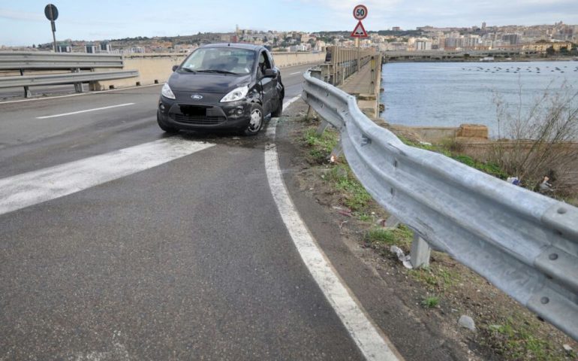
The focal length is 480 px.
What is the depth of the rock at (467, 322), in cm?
277.5
